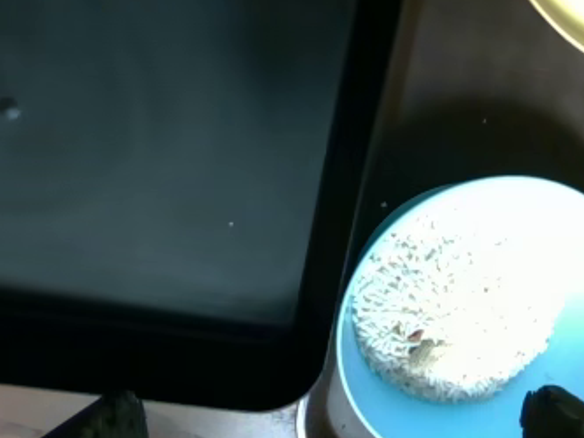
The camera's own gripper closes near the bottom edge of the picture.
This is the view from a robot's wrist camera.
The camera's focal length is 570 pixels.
**sideways move needed to align with the black tray @ (74, 76)? Measure in inches.**
About 3.9in left, I think.

**By how much should the gripper move forward to bring its tips level with the black tray @ (74, 76)? Measure in inches.**
The black tray @ (74, 76): 5.9in.

**Please tell me how far I should go up or down in the gripper's frame to center on the black tray @ (74, 76). Measure in inches.**
Just 1.0in up.

